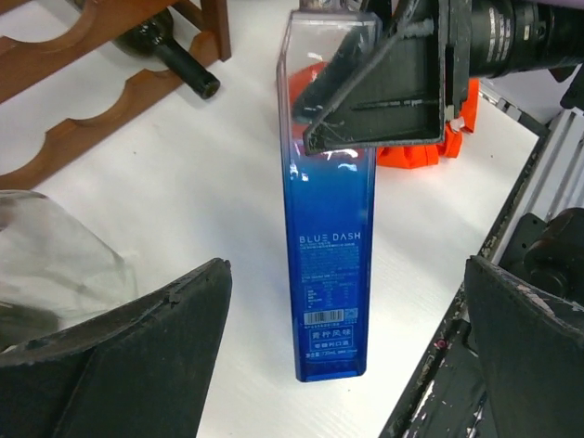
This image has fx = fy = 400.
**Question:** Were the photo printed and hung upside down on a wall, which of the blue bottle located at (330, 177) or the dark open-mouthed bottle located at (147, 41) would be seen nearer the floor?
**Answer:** the dark open-mouthed bottle

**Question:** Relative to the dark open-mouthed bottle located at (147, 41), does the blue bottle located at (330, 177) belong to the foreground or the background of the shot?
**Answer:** the foreground

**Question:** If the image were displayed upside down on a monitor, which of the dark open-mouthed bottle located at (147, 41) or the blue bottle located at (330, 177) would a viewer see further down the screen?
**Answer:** the dark open-mouthed bottle

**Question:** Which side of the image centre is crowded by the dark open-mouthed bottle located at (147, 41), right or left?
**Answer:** left

